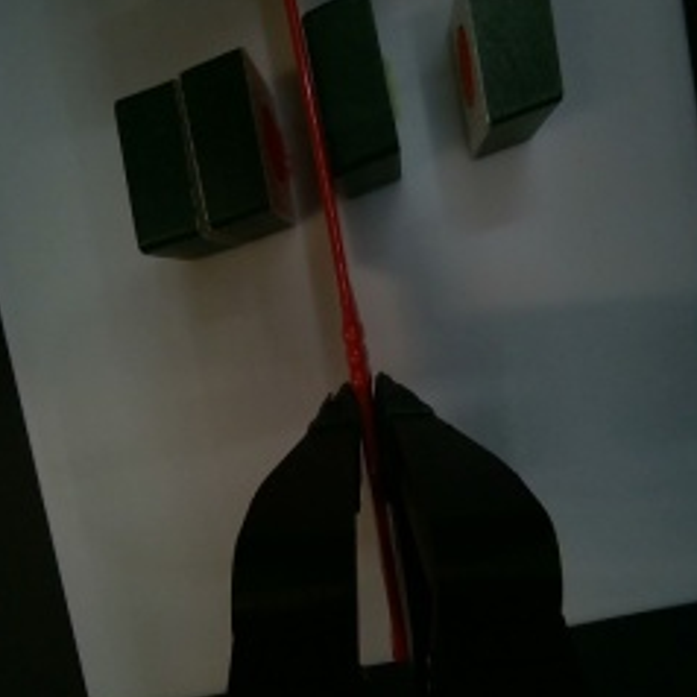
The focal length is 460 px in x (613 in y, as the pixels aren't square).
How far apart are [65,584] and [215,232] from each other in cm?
13.4

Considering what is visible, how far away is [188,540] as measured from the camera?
0.177 metres

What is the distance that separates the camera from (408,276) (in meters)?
0.158

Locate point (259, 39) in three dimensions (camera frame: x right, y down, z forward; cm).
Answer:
(-3.1, -7.9, 15.7)

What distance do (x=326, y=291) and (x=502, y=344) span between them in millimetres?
62

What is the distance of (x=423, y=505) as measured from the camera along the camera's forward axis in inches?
3.21

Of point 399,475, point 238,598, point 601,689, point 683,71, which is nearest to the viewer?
point 238,598

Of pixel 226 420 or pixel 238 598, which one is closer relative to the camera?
pixel 238 598

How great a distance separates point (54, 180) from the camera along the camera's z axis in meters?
0.171

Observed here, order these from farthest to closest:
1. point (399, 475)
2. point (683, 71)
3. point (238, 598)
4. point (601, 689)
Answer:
point (601, 689)
point (683, 71)
point (399, 475)
point (238, 598)

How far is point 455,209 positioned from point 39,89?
15.4 cm

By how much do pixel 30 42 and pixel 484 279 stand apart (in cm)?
17.5

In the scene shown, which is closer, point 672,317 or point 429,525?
point 429,525

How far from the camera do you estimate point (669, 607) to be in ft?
0.517

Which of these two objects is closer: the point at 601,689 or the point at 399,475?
the point at 399,475

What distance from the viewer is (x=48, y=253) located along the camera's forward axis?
174 mm

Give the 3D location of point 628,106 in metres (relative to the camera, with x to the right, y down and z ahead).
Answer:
(0.089, -0.058, 0.145)

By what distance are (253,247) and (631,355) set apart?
13.2 centimetres

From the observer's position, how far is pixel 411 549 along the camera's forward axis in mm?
110

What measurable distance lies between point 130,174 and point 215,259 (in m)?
0.038

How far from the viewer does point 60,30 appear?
16.5 centimetres

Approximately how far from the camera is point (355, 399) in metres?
0.122

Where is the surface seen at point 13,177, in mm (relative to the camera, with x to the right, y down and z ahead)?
(-126, -48, 173)
